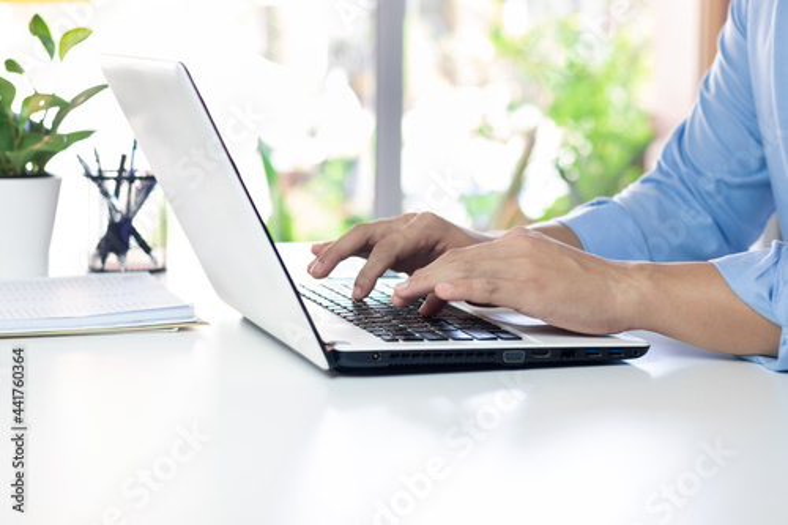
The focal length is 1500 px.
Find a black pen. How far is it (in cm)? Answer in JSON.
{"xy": [131, 177], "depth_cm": 143.5}
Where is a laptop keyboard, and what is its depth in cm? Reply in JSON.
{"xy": [401, 317], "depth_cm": 113.6}
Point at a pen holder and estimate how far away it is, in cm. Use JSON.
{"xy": [126, 223], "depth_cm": 144.1}
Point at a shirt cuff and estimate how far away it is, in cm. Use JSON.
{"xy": [604, 232], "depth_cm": 138.3}
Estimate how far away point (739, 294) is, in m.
1.112
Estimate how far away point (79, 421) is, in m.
0.952
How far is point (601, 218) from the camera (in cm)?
138.8
